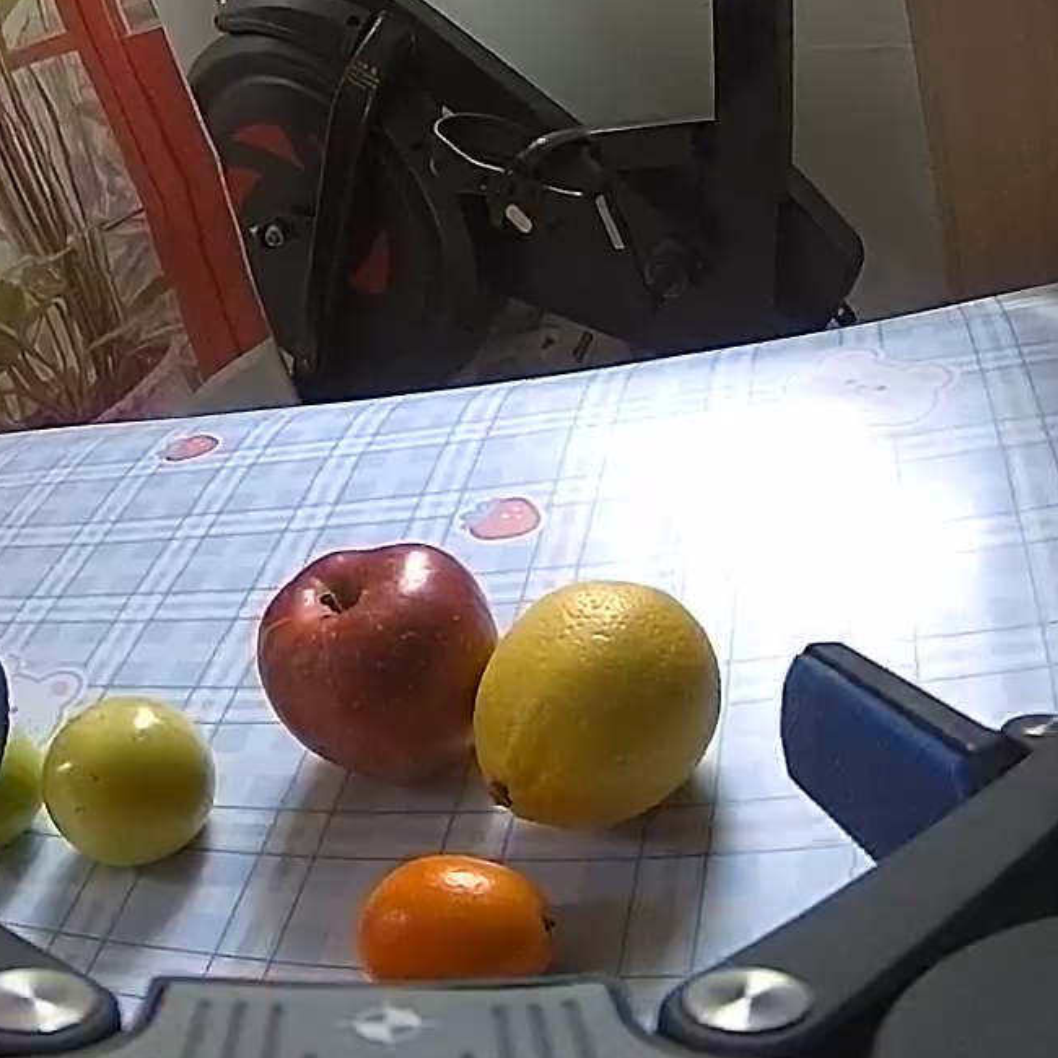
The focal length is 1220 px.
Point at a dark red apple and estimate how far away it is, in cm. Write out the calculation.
Location: (376, 660)
Endpoints: (344, 768), (400, 544)
Apparent size = sqrt((400 - 344)**2 + (768 - 544)**2) = 231 px
Actual size ~ 6.2 cm
Depth = focal length * actual size / apparent size = 1220 * 6.2 / 231 = 32.7 cm
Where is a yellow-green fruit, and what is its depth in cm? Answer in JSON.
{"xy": [129, 778], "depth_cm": 31.4}
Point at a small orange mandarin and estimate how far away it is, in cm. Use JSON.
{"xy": [458, 917], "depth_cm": 24.4}
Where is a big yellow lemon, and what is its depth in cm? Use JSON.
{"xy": [596, 705], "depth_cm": 27.0}
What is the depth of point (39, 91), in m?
1.213
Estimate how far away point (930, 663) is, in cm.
30.3
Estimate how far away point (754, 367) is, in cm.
47.4
